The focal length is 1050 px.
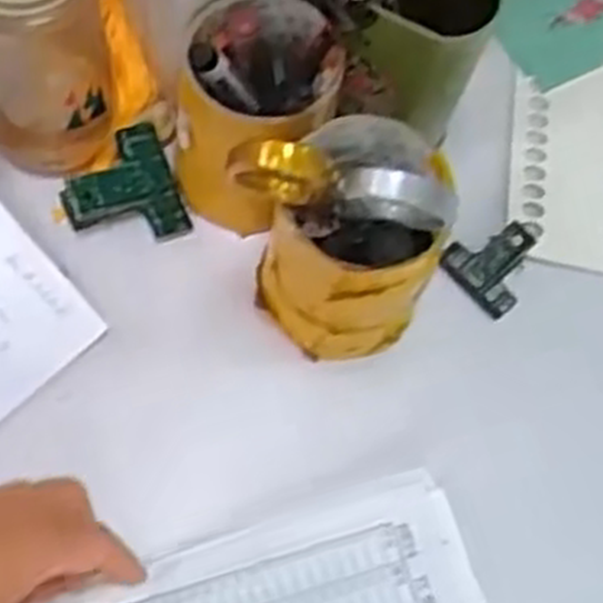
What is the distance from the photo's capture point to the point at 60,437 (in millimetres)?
558

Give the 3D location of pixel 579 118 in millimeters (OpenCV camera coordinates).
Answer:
(172, -115, 668)

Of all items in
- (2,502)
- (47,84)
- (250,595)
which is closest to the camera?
(2,502)

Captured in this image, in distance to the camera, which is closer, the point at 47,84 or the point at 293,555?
the point at 293,555

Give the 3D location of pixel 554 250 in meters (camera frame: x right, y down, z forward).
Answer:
(0.146, -0.031, 0.633)

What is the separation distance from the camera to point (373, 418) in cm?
58.8

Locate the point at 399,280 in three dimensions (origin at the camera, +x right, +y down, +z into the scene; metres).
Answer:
(0.045, -0.010, 0.496)

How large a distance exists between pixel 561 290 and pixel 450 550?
0.550 ft

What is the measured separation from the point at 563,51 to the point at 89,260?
334 millimetres

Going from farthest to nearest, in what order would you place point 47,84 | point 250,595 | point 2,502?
point 47,84 → point 250,595 → point 2,502

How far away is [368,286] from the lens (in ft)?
1.617

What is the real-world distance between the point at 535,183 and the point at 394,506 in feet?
0.724

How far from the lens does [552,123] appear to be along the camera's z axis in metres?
0.664

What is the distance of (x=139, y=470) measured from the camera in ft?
1.835

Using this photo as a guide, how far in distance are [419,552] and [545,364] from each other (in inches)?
5.13

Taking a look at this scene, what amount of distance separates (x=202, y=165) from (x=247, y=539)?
196 millimetres

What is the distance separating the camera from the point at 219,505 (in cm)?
55.6

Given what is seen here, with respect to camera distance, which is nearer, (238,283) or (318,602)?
(318,602)

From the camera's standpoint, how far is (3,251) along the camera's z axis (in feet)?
1.910

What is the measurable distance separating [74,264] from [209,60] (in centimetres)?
15.6

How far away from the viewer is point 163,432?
569 mm

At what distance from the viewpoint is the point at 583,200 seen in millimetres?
647
